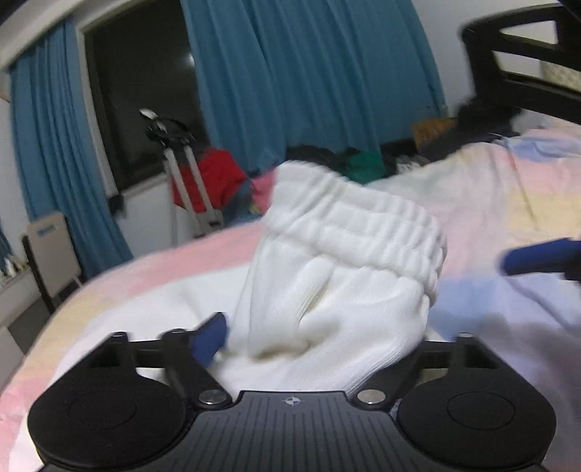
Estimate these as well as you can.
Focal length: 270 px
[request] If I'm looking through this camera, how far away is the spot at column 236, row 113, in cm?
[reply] 135.9
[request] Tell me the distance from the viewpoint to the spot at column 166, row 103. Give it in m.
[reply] 1.427
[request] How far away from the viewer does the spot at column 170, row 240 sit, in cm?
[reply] 165.7
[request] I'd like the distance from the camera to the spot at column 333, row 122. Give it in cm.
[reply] 142.7
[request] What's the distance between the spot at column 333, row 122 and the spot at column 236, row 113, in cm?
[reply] 55.1
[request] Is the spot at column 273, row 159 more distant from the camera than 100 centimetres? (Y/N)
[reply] Y.
